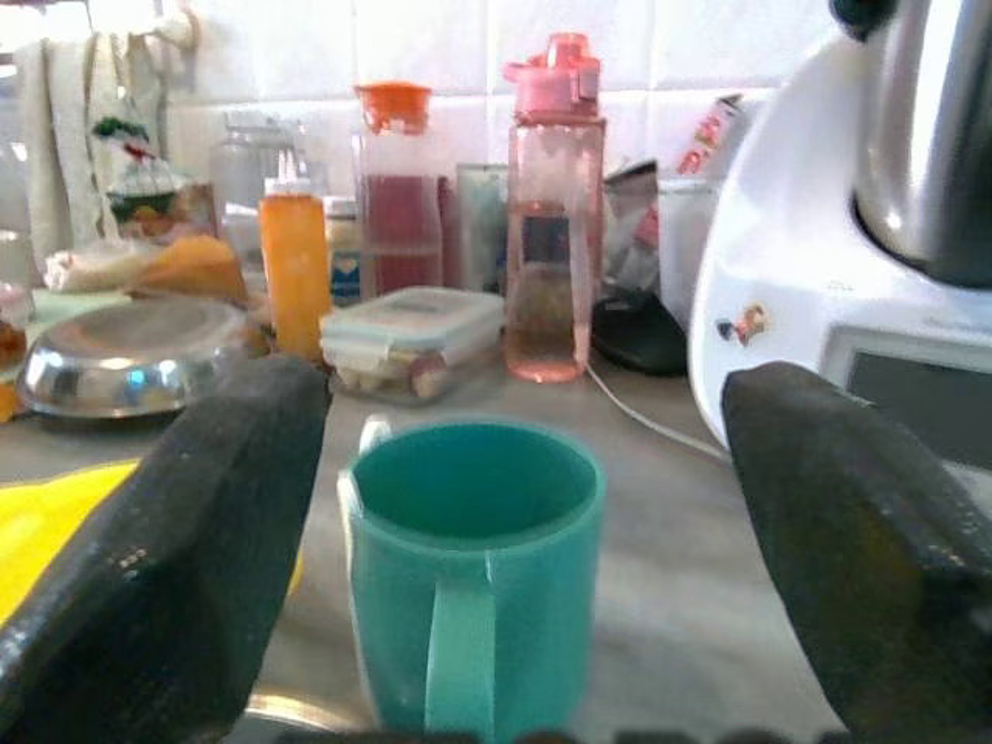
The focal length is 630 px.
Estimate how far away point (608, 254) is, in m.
0.587
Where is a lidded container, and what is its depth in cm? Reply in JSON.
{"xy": [405, 334], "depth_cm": 47.1}
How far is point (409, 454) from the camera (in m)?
0.222
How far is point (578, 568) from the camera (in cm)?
18.1
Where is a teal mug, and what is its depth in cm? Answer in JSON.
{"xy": [473, 564], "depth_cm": 15.9}
